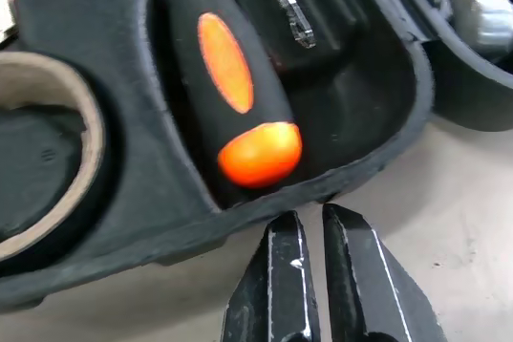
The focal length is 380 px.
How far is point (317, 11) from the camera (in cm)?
10.9
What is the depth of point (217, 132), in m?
0.095
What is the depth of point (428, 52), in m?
0.103
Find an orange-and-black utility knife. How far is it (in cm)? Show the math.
Position in the image: (235, 91)
Endpoints: (182, 77), (262, 46)
Size in the image = sqrt((262 - 182)**2 + (77 - 46)**2) = 86 px
Physical size ~ 2.3 cm
Depth = focal length * physical size / size in the image = 380 * 2.3 / 86 = 10.2 cm
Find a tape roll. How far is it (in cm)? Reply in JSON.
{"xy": [10, 79], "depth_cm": 9.2}
